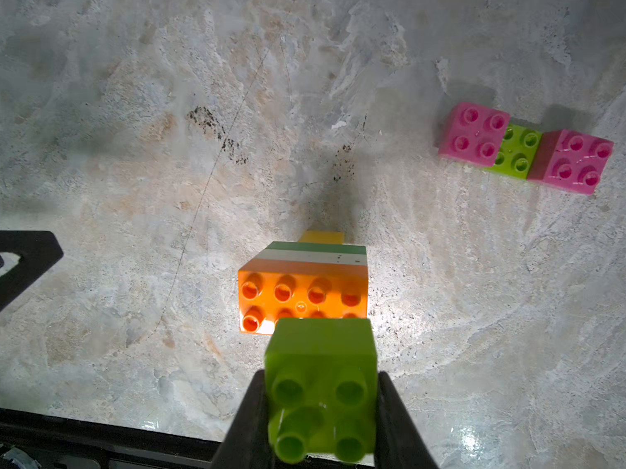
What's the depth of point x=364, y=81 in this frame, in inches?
7.9 inches
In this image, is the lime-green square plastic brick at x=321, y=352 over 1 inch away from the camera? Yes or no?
yes
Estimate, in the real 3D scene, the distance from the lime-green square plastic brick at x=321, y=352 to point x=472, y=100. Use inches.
7.9 inches
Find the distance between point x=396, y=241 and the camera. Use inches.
8.6 inches
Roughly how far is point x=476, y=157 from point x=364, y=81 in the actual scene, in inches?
3.6 inches
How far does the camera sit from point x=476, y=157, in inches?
6.8 inches
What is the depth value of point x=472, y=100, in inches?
7.6 inches
